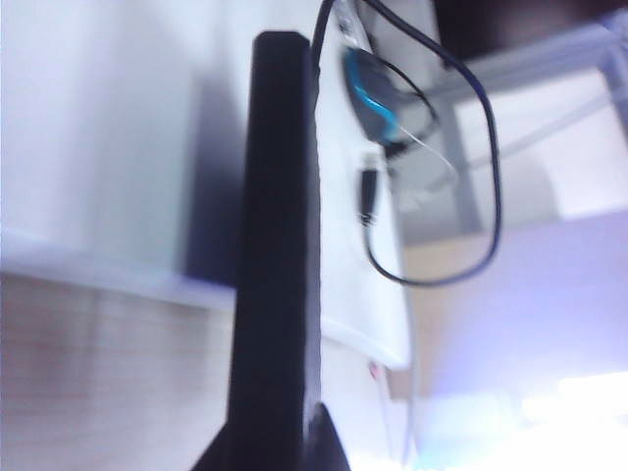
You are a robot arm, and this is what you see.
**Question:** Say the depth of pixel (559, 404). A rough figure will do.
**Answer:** Approx. 61 centimetres

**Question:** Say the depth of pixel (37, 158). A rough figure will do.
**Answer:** Approx. 8 centimetres

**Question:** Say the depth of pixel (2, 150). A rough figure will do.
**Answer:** Approx. 8 centimetres

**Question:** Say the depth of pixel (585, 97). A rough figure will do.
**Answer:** Approx. 70 centimetres

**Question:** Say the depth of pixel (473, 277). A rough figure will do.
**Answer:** Approx. 59 centimetres

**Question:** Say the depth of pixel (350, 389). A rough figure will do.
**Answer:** Approx. 43 centimetres

